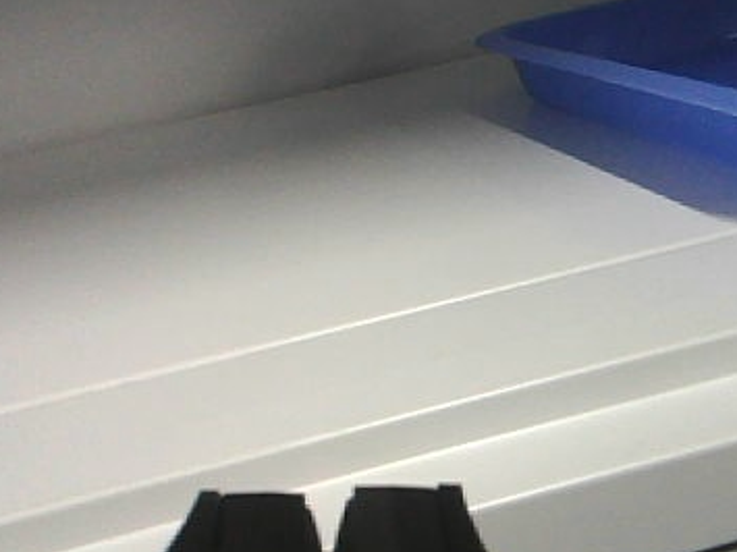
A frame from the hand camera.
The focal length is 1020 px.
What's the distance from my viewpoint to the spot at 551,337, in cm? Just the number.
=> 25.3
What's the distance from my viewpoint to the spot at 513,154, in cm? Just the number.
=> 40.7
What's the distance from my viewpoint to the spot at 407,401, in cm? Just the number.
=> 23.4
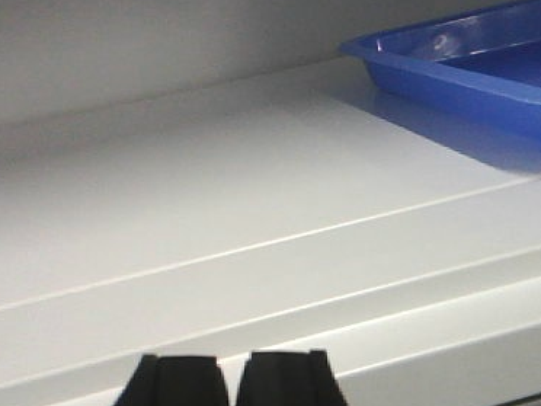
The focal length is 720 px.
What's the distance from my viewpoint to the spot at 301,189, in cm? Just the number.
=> 33.0
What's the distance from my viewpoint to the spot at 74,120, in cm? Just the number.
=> 56.7
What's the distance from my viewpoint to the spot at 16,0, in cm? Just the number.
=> 55.6
